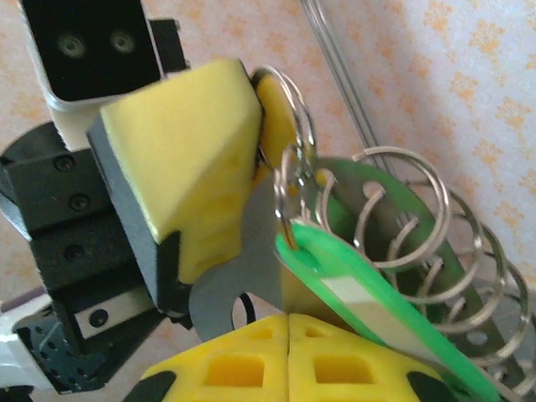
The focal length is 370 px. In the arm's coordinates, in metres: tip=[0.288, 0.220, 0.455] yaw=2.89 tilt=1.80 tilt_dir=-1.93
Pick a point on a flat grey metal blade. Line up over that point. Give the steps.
Flat grey metal blade: at (245, 271)
Where the gripper would land: (292, 331)
Gap right in the image: about -0.007 m
Gap up in the image: about 0.011 m
Image right, in the arm's axes = (cos(yaw), sin(yaw)) = (cos(2.89), sin(2.89)) = (-0.969, 0.249)
Image up, in the arm's axes = (-sin(yaw), cos(yaw)) = (-0.249, -0.969)
Move = gap right * image right + gap up * image up = -0.007 * (-0.969, 0.249) + 0.011 * (-0.249, -0.969) = (0.004, -0.012) m
Goal = tip + move = (0.288, 0.220) + (0.004, -0.012) = (0.292, 0.208) m
Distance to move = sqrt(0.004^2 + (-0.012)^2) = 0.013 m
Lined up before moving (within 0.02 m)? 0.013 < 0.02, so yes
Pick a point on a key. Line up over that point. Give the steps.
Key: at (381, 300)
Where the gripper would land: (292, 331)
Gap right in the image: about 0.024 m
Gap up in the image: about -0.024 m (measured parallel to the ground, though from here the point appears above the landing spot)
Image right, in the arm's axes = (cos(yaw), sin(yaw)) = (cos(2.89), sin(2.89)) = (-0.969, 0.249)
Image up, in the arm's axes = (-sin(yaw), cos(yaw)) = (-0.249, -0.969)
Move = gap right * image right + gap up * image up = 0.024 * (-0.969, 0.249) + (-0.024) * (-0.249, -0.969) = (-0.017, 0.029) m
Goal = tip + move = (0.288, 0.220) + (-0.017, 0.029) = (0.271, 0.249) m
Distance to move = sqrt((-0.017)^2 + 0.029^2) = 0.034 m
Lined up before moving (within 0.02 m)? 0.034 >= 0.02, so no
